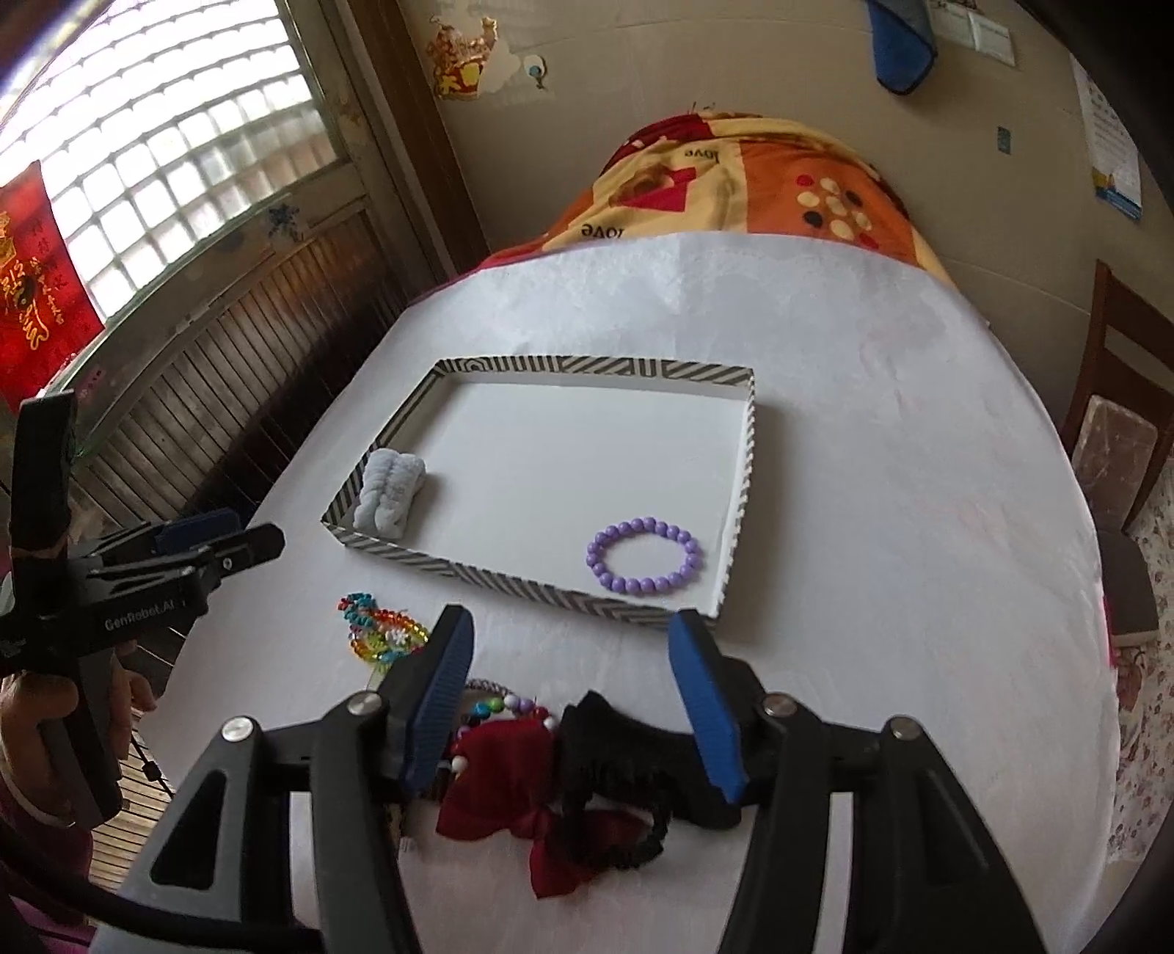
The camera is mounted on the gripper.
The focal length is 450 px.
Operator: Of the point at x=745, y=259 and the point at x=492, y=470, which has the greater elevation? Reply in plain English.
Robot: It's the point at x=745, y=259.
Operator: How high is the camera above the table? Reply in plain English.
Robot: The camera is at 26.5 cm.
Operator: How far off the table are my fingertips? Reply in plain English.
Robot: I'd estimate 14.4 cm.
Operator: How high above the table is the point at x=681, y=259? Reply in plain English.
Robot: Its height is 6.4 cm.
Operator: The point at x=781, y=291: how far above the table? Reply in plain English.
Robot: Its height is 4.6 cm.
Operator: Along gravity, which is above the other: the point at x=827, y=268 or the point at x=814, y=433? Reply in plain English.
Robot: The point at x=827, y=268 is higher.
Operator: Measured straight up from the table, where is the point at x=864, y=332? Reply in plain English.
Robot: Its height is 2.7 cm.
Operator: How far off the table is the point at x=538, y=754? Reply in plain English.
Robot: It's 3.3 cm up.
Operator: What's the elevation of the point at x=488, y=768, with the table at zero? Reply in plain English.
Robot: It's 3.8 cm up.
